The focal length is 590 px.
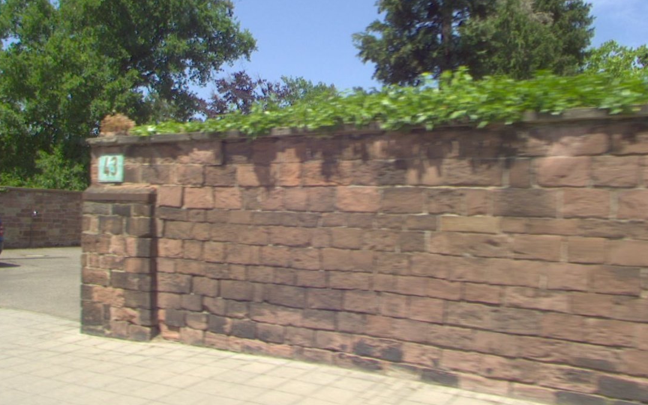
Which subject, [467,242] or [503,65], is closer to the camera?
[467,242]

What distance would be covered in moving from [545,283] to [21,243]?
59.8ft

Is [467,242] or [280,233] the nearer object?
[467,242]

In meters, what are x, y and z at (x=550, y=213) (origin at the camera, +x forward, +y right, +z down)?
(4.23, 1.59, 0.07)

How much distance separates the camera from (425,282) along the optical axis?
464cm

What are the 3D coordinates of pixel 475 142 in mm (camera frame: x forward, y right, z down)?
(4484, 1138, -437)

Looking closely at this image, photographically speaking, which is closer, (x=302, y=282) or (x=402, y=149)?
(x=402, y=149)

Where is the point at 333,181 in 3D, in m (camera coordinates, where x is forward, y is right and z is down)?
(5.08, 0.08, -0.18)

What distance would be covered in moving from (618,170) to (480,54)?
673 centimetres

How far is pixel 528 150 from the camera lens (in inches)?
170

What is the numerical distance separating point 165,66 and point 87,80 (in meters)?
3.97

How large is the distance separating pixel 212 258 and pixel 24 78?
28.4 metres

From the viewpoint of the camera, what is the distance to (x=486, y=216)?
4.45 m

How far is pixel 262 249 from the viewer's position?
5407 mm

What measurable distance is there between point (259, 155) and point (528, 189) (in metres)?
2.37

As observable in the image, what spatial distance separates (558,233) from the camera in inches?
166

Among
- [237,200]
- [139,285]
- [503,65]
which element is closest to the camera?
[237,200]

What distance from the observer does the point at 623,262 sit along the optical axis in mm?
4021

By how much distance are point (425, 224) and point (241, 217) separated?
5.81ft

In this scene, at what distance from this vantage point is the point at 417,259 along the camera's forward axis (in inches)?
184

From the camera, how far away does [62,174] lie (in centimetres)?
2834

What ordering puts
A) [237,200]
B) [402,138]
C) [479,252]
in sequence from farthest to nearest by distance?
[237,200], [402,138], [479,252]

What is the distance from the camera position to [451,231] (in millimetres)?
4561
